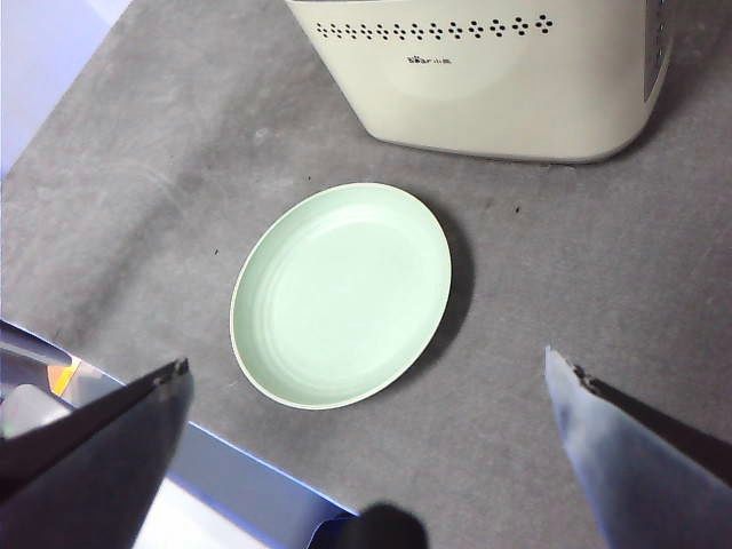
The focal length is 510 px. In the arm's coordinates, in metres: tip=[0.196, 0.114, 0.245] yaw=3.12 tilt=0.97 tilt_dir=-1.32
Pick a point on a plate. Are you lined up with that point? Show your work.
Plate: at (341, 295)
Spot straight below the gripper: (510, 499)
Offset right in the picture ~ -0.115 m
Offset up in the picture ~ 0.160 m
Picture right, in the arm's axes = (cos(yaw), sin(yaw)) = (cos(3.12), sin(3.12)) = (-1.000, 0.022)
Picture up, in the arm's axes = (-sin(yaw), cos(yaw)) = (-0.022, -1.000)
Move = offset right * picture right + offset up * picture up = -0.115 * (-1.000, 0.022) + 0.160 * (-0.022, -1.000) = (0.111, -0.163) m
New position = tip + move = (0.196, 0.114) + (0.111, -0.163) = (0.307, -0.049) m
Distance to move = sqrt(0.111**2 + (-0.163)**2) = 0.197 m
Lined up (within 0.02 m)? 0.197 >= 0.02, so no
